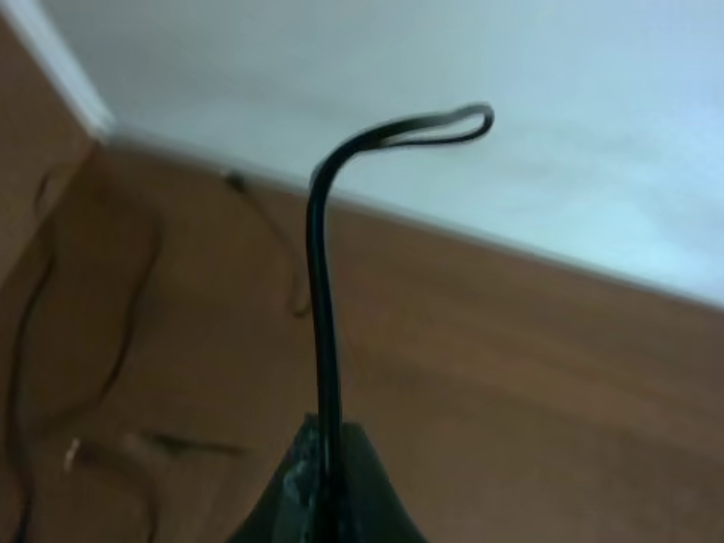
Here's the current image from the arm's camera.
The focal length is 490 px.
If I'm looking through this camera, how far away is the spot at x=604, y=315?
50.3 centimetres
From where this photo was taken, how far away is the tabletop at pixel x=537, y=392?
47.0 centimetres
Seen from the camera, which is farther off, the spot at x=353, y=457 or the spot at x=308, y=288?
the spot at x=308, y=288
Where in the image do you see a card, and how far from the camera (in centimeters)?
I can't spot any card.
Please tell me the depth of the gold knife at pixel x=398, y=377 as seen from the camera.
I can't answer that: there isn't a gold knife in the photo.
